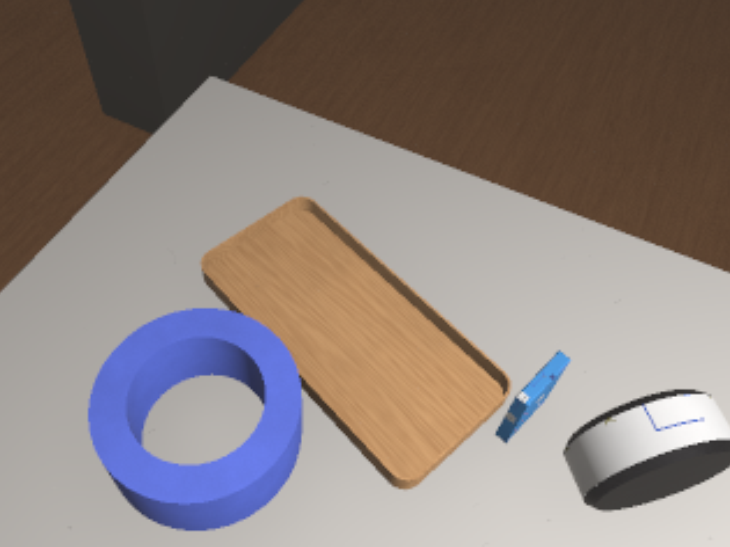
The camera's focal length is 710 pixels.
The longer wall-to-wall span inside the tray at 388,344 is 0.203m.
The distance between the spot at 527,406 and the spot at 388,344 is 0.108m.
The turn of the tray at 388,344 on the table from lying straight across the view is 47°.
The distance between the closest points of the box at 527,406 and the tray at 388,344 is 0.008m.
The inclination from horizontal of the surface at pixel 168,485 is 0°.
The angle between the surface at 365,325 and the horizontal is 0°.
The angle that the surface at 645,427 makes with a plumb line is 65°.
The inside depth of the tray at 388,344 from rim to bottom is 0.014m.
